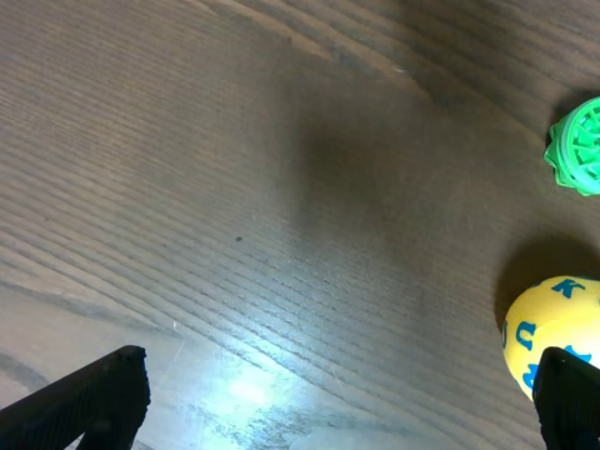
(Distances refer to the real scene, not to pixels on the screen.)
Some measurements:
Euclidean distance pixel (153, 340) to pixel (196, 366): 30 mm
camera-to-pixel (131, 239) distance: 243 mm
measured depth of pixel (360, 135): 233 mm
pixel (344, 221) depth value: 233 mm
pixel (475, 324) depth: 225 mm
